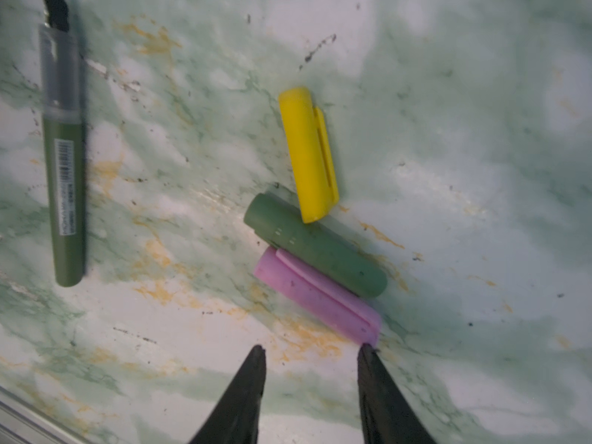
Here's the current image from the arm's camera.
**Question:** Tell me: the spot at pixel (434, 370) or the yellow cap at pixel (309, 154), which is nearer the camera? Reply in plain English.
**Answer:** Between the spot at pixel (434, 370) and the yellow cap at pixel (309, 154), the one that comes first in depth is the yellow cap at pixel (309, 154).

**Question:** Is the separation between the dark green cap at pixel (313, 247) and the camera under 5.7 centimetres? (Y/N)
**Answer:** N

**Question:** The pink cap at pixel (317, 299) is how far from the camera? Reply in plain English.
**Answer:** From where the picture was taken, the pink cap at pixel (317, 299) is about 9.8 centimetres away.

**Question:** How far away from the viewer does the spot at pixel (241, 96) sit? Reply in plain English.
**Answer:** Seen from the camera, the spot at pixel (241, 96) lies at a depth of 9.2 centimetres.

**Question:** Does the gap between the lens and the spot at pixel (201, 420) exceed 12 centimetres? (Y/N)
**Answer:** Y

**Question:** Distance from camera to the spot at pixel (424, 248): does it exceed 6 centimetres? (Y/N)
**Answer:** Y

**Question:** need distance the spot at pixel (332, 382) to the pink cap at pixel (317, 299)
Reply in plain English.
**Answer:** From the spot at pixel (332, 382) to the pink cap at pixel (317, 299) it is 5.4 centimetres.

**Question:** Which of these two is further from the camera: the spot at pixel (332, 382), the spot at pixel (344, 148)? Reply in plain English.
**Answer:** Of the spot at pixel (332, 382) and the spot at pixel (344, 148), the one with the larger depth is the spot at pixel (332, 382).

